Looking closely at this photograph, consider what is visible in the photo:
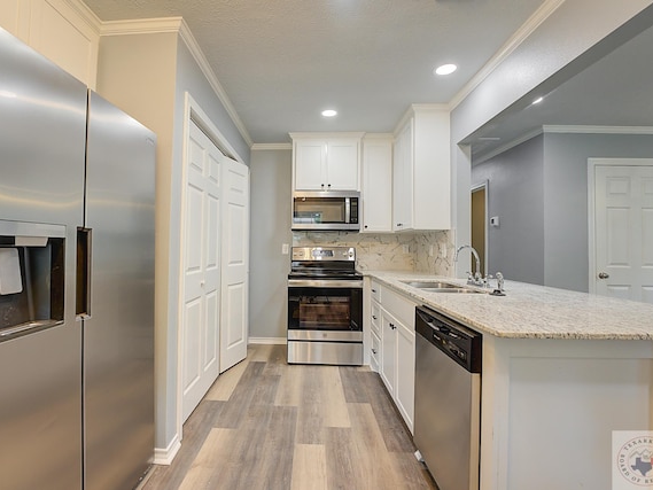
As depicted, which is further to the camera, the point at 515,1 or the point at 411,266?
the point at 411,266

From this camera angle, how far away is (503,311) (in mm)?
1380

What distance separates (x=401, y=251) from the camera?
3.80 m

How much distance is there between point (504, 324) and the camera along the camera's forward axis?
115cm

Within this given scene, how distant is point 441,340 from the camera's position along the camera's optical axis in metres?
1.42

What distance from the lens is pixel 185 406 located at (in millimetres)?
1986

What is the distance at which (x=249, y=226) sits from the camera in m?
3.65

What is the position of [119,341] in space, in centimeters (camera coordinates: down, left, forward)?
(42, 91, 131)

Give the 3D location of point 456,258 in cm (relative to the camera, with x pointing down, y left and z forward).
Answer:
(12, -111, 272)

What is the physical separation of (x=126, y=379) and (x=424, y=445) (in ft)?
4.92

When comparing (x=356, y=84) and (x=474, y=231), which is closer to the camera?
(x=356, y=84)

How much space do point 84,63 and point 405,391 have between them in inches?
105

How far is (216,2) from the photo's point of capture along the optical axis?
5.12ft

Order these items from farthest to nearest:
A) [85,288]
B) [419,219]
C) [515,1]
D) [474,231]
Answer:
[474,231], [419,219], [515,1], [85,288]

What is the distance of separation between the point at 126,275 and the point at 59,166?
545mm

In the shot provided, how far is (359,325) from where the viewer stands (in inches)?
122

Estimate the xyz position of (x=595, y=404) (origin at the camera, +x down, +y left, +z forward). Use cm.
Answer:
(56, -93, 112)

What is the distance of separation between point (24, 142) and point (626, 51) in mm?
3186

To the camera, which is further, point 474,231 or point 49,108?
point 474,231

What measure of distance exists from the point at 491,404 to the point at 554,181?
120 inches

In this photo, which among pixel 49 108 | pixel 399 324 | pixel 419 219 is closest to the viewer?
pixel 49 108

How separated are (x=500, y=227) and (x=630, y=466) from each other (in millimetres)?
3195

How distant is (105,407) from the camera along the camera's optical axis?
1.21 meters
